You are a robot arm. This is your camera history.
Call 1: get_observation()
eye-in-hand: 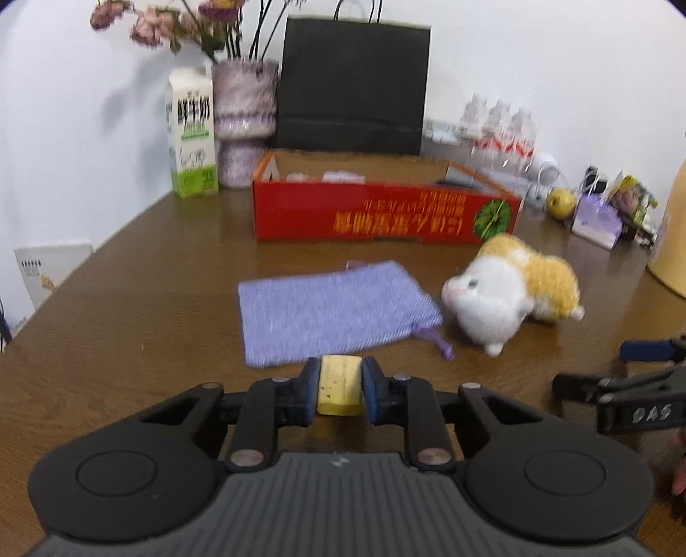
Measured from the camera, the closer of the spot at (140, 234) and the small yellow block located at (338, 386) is the small yellow block located at (338, 386).
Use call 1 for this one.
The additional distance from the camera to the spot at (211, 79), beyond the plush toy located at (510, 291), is 23 centimeters.
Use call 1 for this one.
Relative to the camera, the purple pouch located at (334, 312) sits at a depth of 23 centimeters.
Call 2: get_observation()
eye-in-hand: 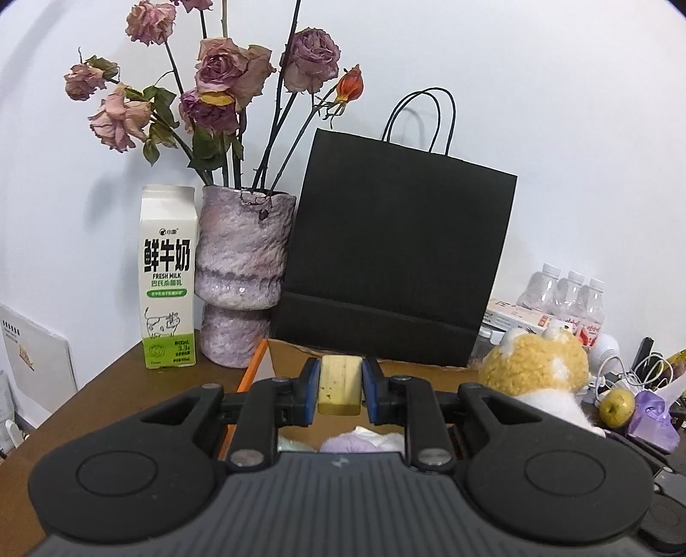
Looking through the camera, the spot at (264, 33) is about 39 centimeters away.
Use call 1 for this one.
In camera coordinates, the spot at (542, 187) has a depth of 61 centimeters.
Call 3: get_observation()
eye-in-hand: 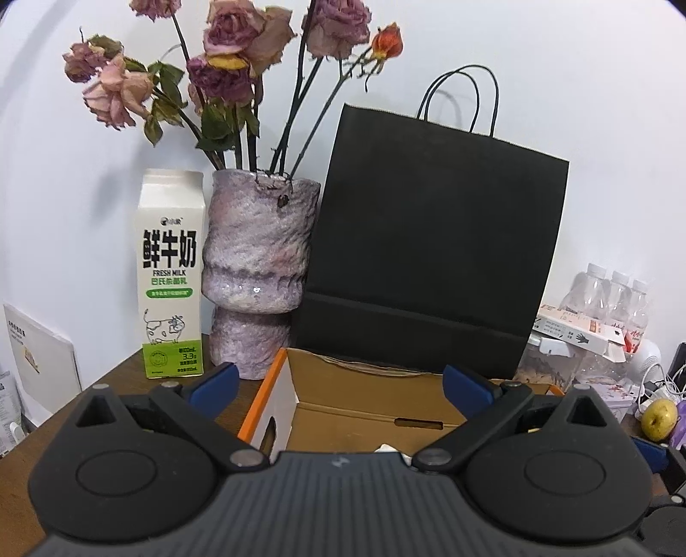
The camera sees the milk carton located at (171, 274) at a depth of 29 centimeters.
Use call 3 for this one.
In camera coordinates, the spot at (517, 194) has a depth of 28 centimeters.
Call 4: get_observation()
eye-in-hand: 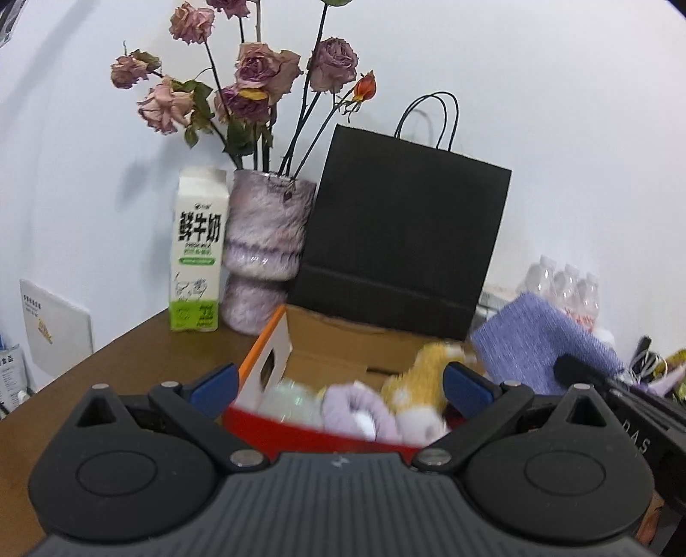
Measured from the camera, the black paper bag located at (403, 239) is 41 centimeters away.
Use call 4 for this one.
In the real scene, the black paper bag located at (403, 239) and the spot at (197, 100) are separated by 35 centimeters, point to point.
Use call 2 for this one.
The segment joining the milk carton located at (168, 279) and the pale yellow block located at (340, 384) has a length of 30 centimeters.
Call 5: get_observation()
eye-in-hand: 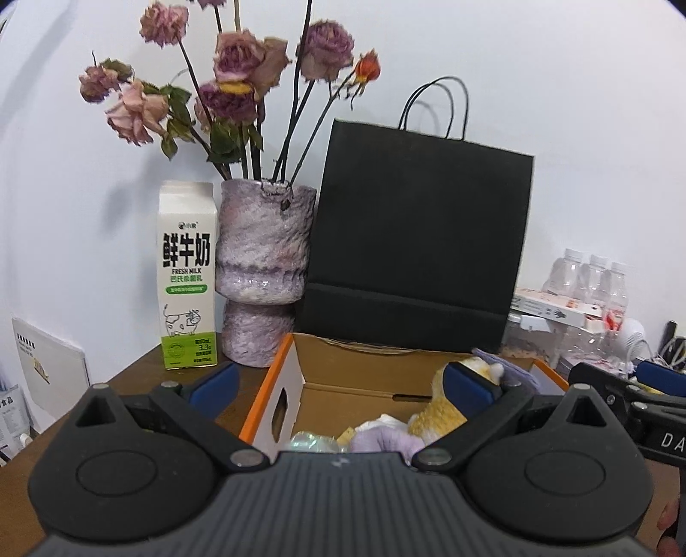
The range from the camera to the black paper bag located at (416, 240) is 35 centimeters.
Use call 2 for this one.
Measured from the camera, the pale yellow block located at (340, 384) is 12 centimeters away.
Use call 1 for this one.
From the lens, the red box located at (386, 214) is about 34 centimeters away.
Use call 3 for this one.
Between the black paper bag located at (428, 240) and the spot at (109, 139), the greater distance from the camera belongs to the spot at (109, 139).
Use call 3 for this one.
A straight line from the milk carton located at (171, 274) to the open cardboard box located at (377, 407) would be 26 centimeters long.
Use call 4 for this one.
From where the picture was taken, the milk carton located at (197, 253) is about 40 centimeters away.
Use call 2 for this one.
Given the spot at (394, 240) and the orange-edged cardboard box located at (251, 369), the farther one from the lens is the spot at (394, 240).
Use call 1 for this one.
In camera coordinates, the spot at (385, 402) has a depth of 10 centimeters.
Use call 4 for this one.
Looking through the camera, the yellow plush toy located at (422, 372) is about 29 centimeters away.
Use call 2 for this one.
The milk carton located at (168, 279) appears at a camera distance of 34 centimeters.
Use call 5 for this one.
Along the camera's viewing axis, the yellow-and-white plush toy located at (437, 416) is 23 centimeters out.
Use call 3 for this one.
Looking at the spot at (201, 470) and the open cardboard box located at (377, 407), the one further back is the open cardboard box located at (377, 407).
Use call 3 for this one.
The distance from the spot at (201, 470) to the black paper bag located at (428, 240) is 29 centimeters.
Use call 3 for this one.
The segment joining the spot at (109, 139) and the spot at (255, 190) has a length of 39 centimeters.
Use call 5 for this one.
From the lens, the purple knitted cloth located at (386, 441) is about 21 centimeters away.
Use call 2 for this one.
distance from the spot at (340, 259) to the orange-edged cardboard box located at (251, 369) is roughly 16 centimeters
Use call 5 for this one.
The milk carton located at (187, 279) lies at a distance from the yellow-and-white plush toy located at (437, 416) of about 30 centimeters.
